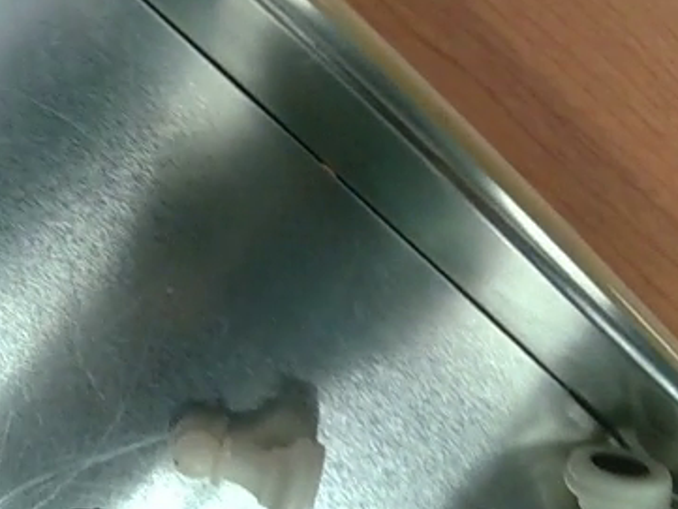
### Taking depth into account, what's the distance between point (x=46, y=299) and point (x=201, y=457)?
0.038 m

### Depth to point (x=318, y=61), please.
0.091 m

### Measure point (x=438, y=408) to point (x=318, y=61), straight line.
0.075 m

### If I drew a straight line from point (x=489, y=89) to point (x=603, y=277), how long would it be?
0.066 m

### Depth to point (x=438, y=408), please.
0.139 m

### Which of point (x=489, y=89) or point (x=46, y=299) is the shorter distance from the camera?
point (x=46, y=299)

